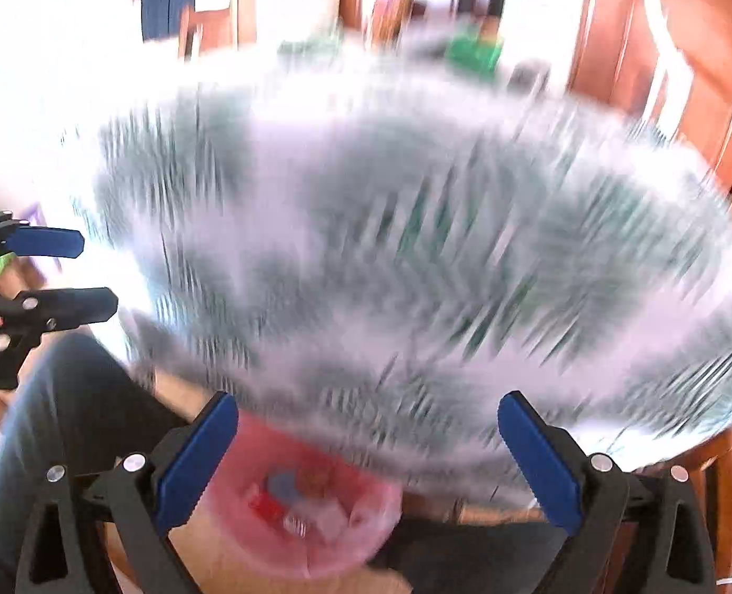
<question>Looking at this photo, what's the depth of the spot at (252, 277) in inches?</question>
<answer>7.5</answer>
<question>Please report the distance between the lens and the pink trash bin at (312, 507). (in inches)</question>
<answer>21.9</answer>
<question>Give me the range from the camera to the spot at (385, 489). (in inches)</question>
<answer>16.5</answer>
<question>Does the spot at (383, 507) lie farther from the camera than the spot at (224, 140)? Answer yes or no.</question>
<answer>yes</answer>
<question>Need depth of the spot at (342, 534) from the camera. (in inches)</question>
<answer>18.0</answer>
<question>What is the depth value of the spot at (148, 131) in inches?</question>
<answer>5.5</answer>
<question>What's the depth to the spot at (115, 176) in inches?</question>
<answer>6.8</answer>
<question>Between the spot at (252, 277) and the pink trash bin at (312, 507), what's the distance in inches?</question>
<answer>22.6</answer>
